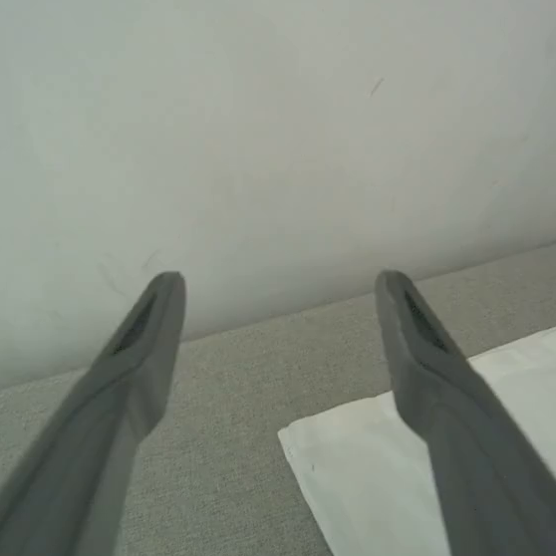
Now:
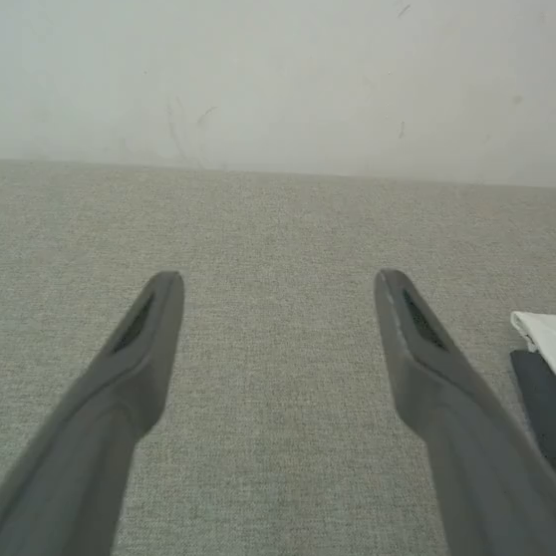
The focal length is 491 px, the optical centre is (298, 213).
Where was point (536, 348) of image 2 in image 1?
out of view
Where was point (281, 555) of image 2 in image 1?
out of view
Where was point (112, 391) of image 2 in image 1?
on the gripper
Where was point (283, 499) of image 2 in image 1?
out of view
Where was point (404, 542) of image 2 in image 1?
out of view
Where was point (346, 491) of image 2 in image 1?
out of view
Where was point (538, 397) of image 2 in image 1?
out of view
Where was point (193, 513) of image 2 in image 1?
out of view
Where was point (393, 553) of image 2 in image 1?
out of view
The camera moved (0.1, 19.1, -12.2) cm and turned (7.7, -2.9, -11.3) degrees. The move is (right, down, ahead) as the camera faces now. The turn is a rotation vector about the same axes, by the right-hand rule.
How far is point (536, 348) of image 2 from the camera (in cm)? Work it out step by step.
Match in image 1: out of view, so can't triangulate
Estimated depth ≈ 26.3 cm
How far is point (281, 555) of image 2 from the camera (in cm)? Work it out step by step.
Match in image 1: out of view, so can't triangulate
Estimated depth ≈ 17.9 cm
